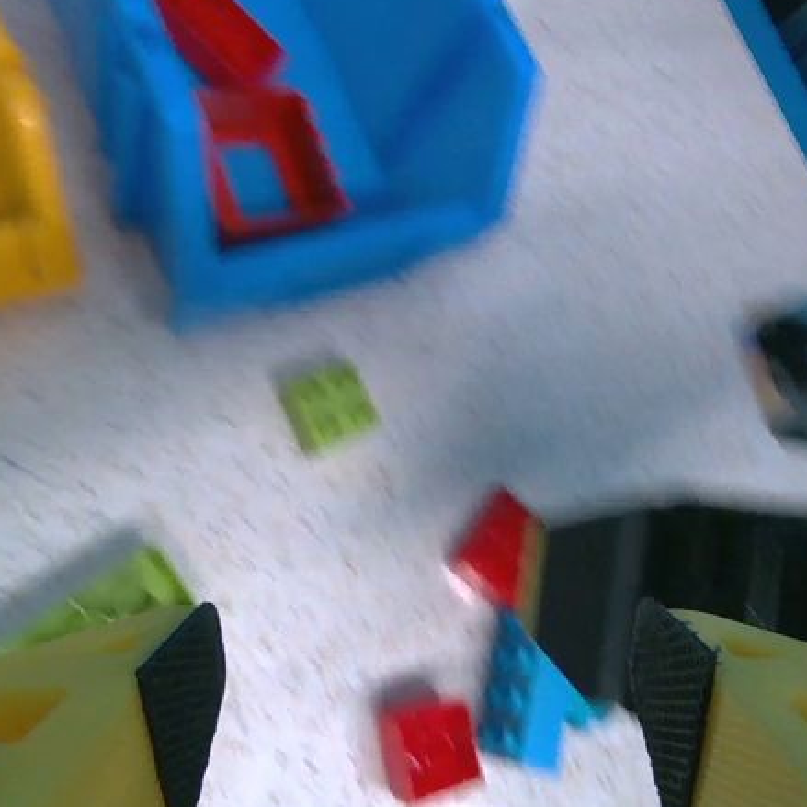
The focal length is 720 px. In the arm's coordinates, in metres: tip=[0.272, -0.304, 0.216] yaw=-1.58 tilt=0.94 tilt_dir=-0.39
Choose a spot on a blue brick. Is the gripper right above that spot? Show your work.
Blue brick: pixel (532, 697)
Spot straight below the gripper: (180, 657)
Offset right in the image ≈ 0.133 m
Offset up in the image ≈ -0.014 m
Image right, in the arm's axes = (cos(yaw), sin(yaw)) = (cos(-1.58), sin(-1.58)) = (-0.009, -1.000)
Image up, in the arm's axes = (-sin(yaw), cos(yaw)) = (1.000, -0.009)
Move = offset right × image right + offset up × image up = 0.133 × (-0.009, -1.000) + (-0.014) × (1.000, -0.009) = (-0.015, -0.133) m
Goal = tip + move = (0.272, -0.304) + (-0.015, -0.133) = (0.257, -0.437) m
Distance to move = √((-0.015)² + (-0.133)²) = 0.134 m
Lined up (within 0.02 m)? 0.134 ≥ 0.02, so no
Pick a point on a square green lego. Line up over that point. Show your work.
Square green lego: pixel (328, 403)
Spot straight below the gripper: (180, 657)
Offset right in the image ≈ 0.044 m
Offset up in the image ≈ 0.100 m
Image right, in the arm's axes = (cos(yaw), sin(yaw)) = (cos(-1.58), sin(-1.58)) = (-0.009, -1.000)
Image up, in the arm's axes = (-sin(yaw), cos(yaw)) = (1.000, -0.009)
Move = offset right × image right + offset up × image up = 0.044 × (-0.009, -1.000) + 0.100 × (1.000, -0.009) = (0.100, -0.045) m
Goal = tip + move = (0.272, -0.304) + (0.100, -0.045) = (0.372, -0.349) m
Distance to move = √(0.100² + (-0.045)²) = 0.110 m
Already lined up (within 0.02 m)? 0.110 ≥ 0.02, so no
